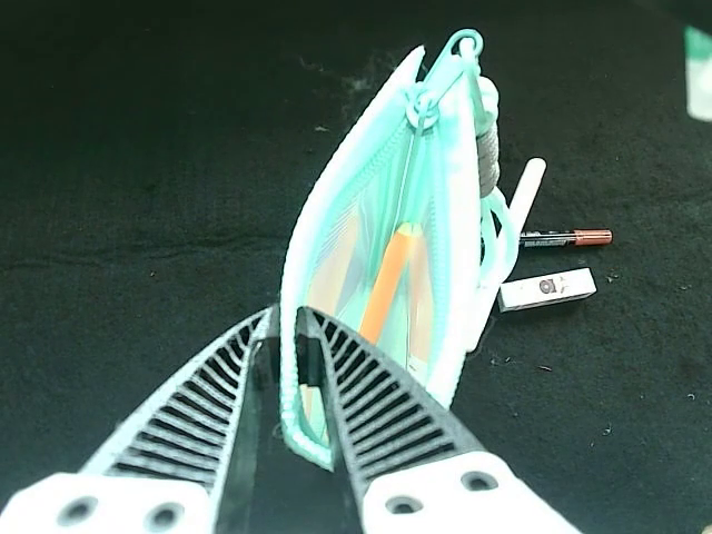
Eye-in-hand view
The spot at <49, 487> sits 7.5 cm from the camera.
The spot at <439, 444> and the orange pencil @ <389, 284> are 9.1 cm apart.
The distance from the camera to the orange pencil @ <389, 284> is 17.5 cm.
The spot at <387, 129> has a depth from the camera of 15.4 cm.
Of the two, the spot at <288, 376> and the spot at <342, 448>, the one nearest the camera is the spot at <342, 448>.
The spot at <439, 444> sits 8.8 cm from the camera.
